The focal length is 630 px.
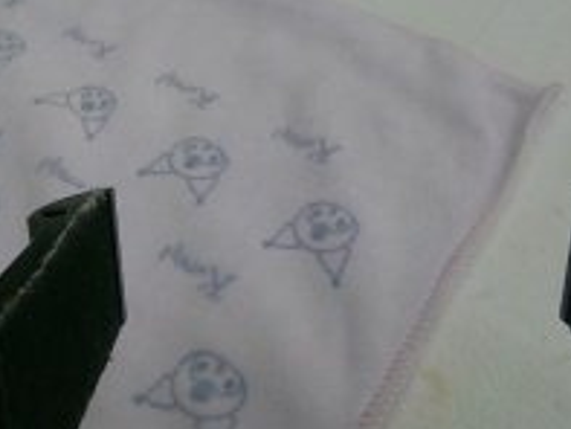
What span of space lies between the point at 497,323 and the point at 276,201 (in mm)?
77

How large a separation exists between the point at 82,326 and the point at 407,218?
0.432ft

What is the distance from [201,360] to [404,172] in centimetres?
9.3

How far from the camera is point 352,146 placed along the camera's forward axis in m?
0.223

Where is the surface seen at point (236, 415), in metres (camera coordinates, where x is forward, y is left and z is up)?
(0.163, 0.013, -0.052)

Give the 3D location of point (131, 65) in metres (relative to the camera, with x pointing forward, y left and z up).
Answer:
(0.252, 0.062, 0.060)

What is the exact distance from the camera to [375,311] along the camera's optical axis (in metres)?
0.182

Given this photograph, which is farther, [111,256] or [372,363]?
[372,363]

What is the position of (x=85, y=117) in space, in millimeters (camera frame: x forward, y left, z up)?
(233, 75, 36)

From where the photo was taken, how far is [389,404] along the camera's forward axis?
0.542ft

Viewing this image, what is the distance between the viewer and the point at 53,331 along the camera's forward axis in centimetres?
8.2

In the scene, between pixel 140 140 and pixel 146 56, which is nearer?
pixel 140 140

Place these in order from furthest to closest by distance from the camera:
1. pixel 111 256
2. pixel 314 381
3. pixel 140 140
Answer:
1. pixel 140 140
2. pixel 314 381
3. pixel 111 256

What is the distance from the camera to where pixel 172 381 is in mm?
169

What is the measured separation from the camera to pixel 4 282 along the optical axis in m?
0.077

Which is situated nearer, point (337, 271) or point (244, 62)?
point (337, 271)

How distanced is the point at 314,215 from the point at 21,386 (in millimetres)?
138

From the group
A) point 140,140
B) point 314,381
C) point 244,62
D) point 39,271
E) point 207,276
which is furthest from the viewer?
point 244,62

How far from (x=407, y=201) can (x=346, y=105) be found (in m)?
0.049

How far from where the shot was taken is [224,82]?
245 mm

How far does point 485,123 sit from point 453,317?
0.083m

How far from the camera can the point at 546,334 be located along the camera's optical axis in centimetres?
17.7

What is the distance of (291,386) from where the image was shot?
6.62 inches
